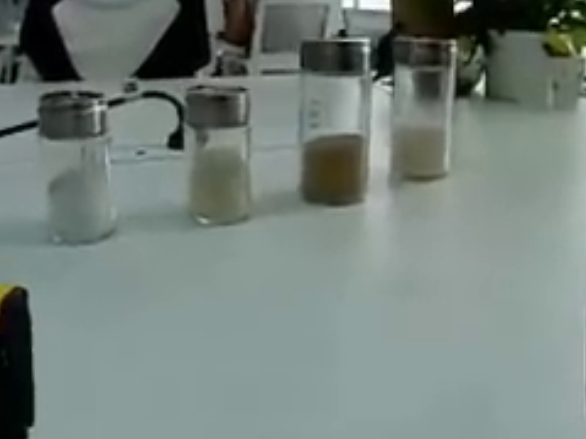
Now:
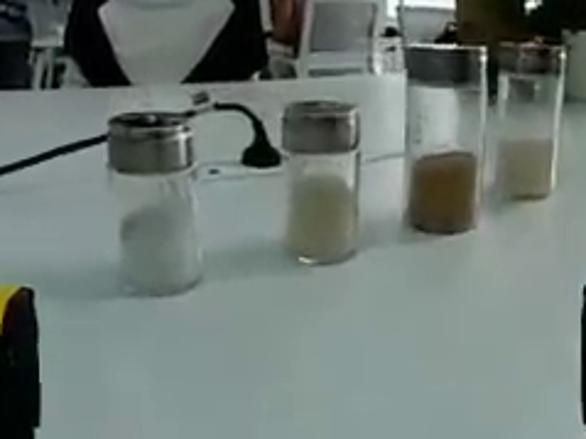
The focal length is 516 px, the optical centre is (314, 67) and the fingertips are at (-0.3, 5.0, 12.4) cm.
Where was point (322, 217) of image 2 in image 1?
[218, 183]
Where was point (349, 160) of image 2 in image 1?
[241, 135]
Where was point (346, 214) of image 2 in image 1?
[240, 182]
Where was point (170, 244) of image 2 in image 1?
[86, 200]
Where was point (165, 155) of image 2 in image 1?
[83, 124]
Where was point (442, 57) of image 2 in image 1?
[331, 49]
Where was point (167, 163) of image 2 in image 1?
[84, 130]
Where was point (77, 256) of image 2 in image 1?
[16, 217]
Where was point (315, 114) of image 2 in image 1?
[208, 92]
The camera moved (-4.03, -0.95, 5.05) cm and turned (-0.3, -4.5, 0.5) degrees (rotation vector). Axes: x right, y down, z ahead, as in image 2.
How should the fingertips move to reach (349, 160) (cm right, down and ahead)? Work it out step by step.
Match in image 1: (241, 135)
Lens distortion: small
Corrected for the turn = (241, 135) rotated by (0.3, 4.5, -0.5) degrees = (283, 132)
Parallax in x = 283 − 349 = -66 px
Pixels from centre = 283 − 314 = -31 px
Depth = (focal length × move right − pixels from centre × move ahead) / parallax = (516 × (-4.03) − (-31) × 5.05) / (-66) = (-2079.48 − (-156.55)) / (-66) = -1922.93 / (-66) = 29.1 cm
Right of the camera = (x − centre x) × depth / focal length = (349 − 314) × 29.1 / 516 = 2.0 cm
Down from the camera = (y − centre y) × depth / focal length = (160 − 67) × 29.1 / 516 = 5.2 cm
Offset = (right, down, depth) − fingertips = (2.0, 5.2, 29.1) − (-0.3, 5.0, 12.4) = (2.3, 0.2, 16.7) cm
Would the fingertips close on that exact spot? no
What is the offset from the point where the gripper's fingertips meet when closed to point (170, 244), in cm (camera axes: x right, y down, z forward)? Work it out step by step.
Match in image 1: (86, 200)
Lens distortion: large, but it mostly cancels out here
Corrected for the turn = (86, 200) rotated by (0.3, 4.5, -0.5) degrees = (134, 195)
Parallax in y = 195 − 244 = -49 px
Pixels from centre = 195 − 67 = 128 px
Depth = (focal length × move down − pixels from centre × move ahead) / parallax = (516 × (-0.95) − 128 × 5.05) / (-49) = (-490.2 − 646.4) / (-49) = -1136.6 / (-49) = 23.2 cm
Right of the camera ≈ -7.0 cm
Down from the camera ≈ 8.6 cm
Offset = (right, down, depth) − fingertips = (-7.0, 8.6, 23.2) − (-0.3, 5.0, 12.4) = (-6.7, 3.6, 10.8) cm
Would the fingertips close on that exact spot? no
